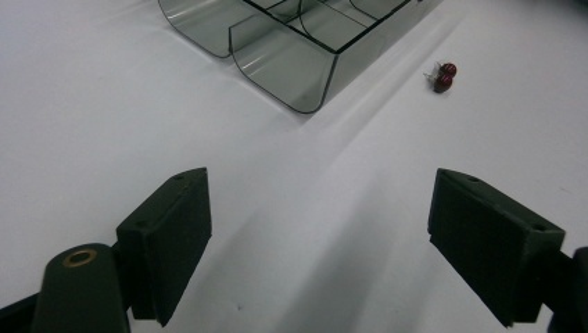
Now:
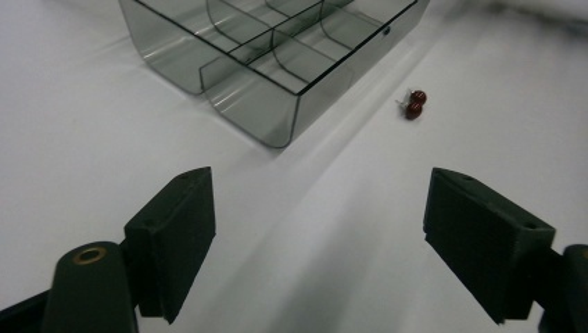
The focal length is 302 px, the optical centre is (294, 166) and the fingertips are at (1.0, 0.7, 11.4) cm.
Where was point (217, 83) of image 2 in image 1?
[246, 45]
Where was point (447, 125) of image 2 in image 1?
[476, 100]
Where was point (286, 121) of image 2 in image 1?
[319, 82]
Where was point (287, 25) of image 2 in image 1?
out of view
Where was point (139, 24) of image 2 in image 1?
out of view
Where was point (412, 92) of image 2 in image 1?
[442, 65]
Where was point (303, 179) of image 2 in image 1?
[331, 146]
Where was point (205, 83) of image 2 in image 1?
[234, 45]
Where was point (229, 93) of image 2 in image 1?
[259, 56]
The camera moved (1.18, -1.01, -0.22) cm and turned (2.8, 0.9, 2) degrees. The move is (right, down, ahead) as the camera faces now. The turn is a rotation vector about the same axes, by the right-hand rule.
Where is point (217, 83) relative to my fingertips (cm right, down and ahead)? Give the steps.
In image 1: (246, 45)
Lens distortion: small
With the camera's turn undone = (246, 45) rotated by (-2.8, -0.9, -2) degrees = (238, 63)
Shift in x = 238 - 217 = 21 px
Pixels from centre = 238 - 294 = -56 px
Depth = (focal length * move right - pixels from centre * move ahead) / shift = (302 * 1.18 - (-56) * (-0.22)) / 21 = (356.36 - 12.32) / 21 = 344.04 / 21 = 16.4 cm
Right of the camera = (x - centre x) * depth / focal length = (217 - 294) * 16.4 / 302 = -4.2 cm
Down from the camera = (y - centre y) * depth / focal length = (83 - 166) * 16.4 / 302 = -4.5 cm
Offset = (right, down, depth) - fingertips = (-4.2, -4.5, 16.4) - (1.0, 0.7, 11.4) = (-5.2, -5.2, 5.0) cm
Between the fingers? no
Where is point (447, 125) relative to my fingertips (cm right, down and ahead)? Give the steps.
In image 1: (476, 100)
Lens distortion: small
With the camera's turn undone = (476, 100) rotated by (-2.8, -0.9, -2) degrees = (466, 110)
Shift in x = 466 - 447 = 19 px
Pixels from centre = 466 - 294 = 172 px
Depth = (focal length * move right - pixels from centre * move ahead) / shift = (302 * 1.18 - 172 * (-0.22)) / 19 = (356.36 - (-37.84)) / 19 = 394.2 / 19 = 20.7 cm
Right of the camera = (x - centre x) * depth / focal length = (447 - 294) * 20.7 / 302 = 10.5 cm
Down from the camera = (y - centre y) * depth / focal length = (125 - 166) * 20.7 / 302 = -2.8 cm
Offset = (right, down, depth) - fingertips = (10.5, -2.8, 20.7) - (1.0, 0.7, 11.4) = (9.5, -3.5, 9.3) cm
Between the fingers? no
